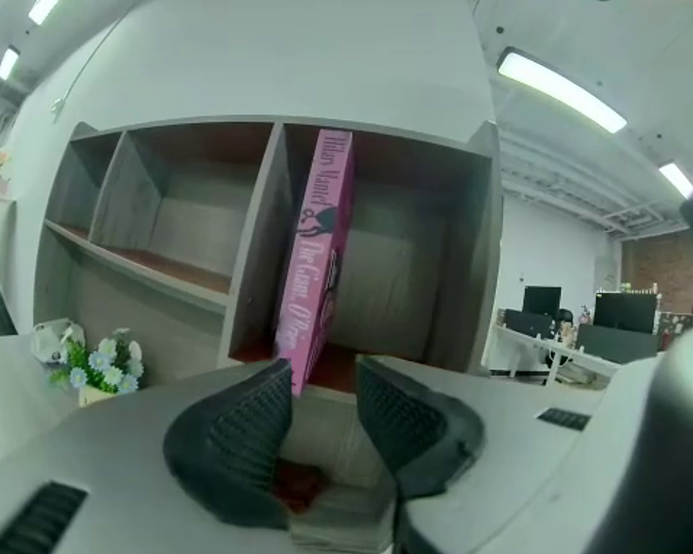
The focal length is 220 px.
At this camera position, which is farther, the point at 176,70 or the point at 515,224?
the point at 515,224

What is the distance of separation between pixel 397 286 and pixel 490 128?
25.0 cm

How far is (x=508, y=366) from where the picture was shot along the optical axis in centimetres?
266.5

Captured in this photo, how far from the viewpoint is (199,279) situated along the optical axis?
25.3 centimetres

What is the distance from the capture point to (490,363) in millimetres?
2916

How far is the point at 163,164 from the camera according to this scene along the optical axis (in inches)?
12.42

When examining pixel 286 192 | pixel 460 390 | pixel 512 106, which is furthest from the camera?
pixel 512 106

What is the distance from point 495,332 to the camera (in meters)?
2.963

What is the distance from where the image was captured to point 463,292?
9.85 inches

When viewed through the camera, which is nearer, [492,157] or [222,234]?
[492,157]

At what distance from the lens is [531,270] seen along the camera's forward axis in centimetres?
295.4

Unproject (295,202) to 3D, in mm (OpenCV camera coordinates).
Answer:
(-78, -113, 313)

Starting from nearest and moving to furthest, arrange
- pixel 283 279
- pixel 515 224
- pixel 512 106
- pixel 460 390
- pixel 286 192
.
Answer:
pixel 460 390 → pixel 286 192 → pixel 283 279 → pixel 512 106 → pixel 515 224

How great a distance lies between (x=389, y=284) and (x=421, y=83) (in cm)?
40.4

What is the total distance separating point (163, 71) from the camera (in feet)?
1.152

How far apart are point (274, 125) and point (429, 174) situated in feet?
0.692

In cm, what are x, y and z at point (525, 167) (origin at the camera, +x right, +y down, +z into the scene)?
(247.0, -137.8, 230.8)

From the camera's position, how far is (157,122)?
0.215 m

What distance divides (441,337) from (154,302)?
51.4 cm

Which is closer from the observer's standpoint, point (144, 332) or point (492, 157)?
point (492, 157)

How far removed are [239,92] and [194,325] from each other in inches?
19.67

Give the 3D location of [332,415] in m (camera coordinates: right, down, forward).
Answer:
(-0.020, 0.238, 0.351)

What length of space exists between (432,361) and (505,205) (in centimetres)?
379.4
